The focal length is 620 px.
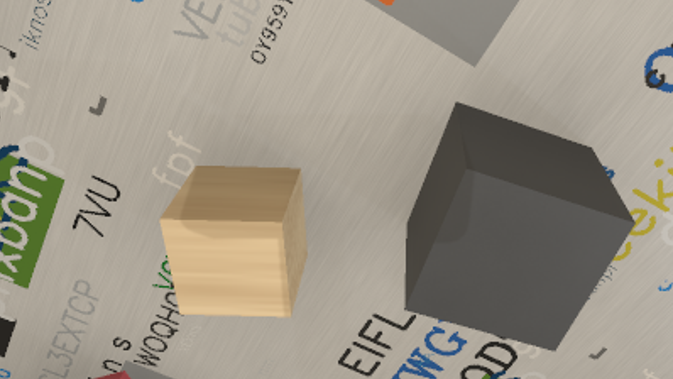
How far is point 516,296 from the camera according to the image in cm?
15.2

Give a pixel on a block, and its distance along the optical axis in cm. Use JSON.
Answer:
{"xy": [511, 229], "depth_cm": 14.3}

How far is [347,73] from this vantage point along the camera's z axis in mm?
174

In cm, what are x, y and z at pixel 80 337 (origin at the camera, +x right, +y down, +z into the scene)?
(-9.0, 5.3, 23.2)

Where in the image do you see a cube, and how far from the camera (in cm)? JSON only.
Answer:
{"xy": [237, 241], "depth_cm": 16.7}

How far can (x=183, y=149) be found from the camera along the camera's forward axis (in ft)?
0.628

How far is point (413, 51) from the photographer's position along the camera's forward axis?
169 mm

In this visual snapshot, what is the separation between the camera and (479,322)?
0.157m

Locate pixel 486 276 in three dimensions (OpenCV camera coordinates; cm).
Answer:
(3.7, 2.1, 15.0)

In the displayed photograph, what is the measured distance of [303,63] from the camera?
17.5cm

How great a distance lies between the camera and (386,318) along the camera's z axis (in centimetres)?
21.4

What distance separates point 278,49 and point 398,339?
0.352ft

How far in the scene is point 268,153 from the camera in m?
0.189
